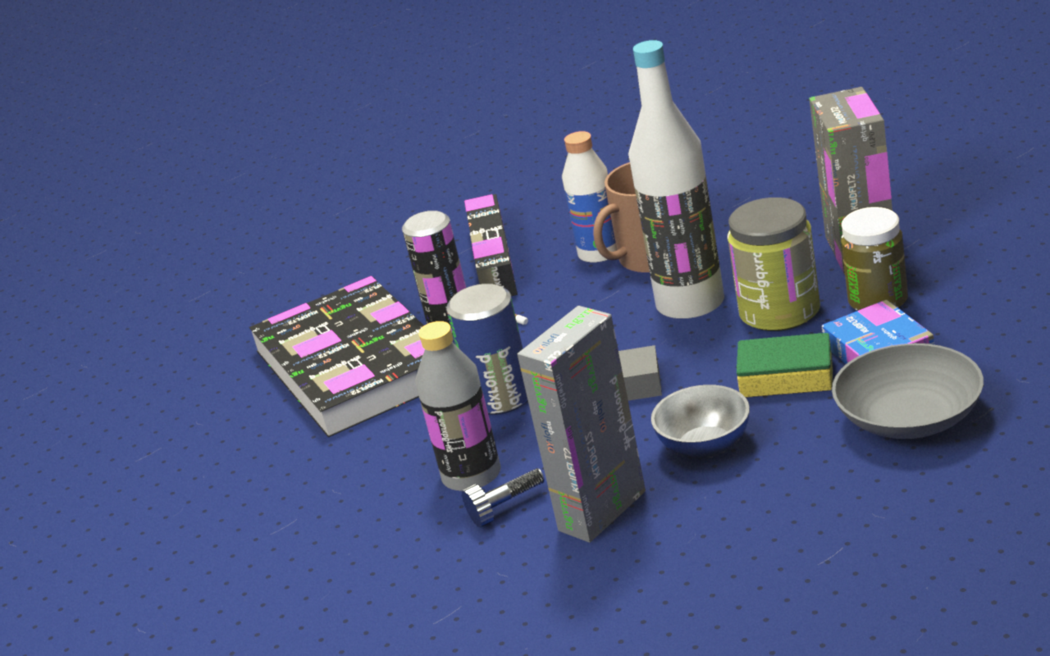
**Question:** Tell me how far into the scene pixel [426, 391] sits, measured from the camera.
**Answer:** 1.60 meters

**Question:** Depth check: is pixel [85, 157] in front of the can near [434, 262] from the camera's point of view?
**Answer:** no

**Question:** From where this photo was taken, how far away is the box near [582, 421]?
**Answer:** 1.50 meters

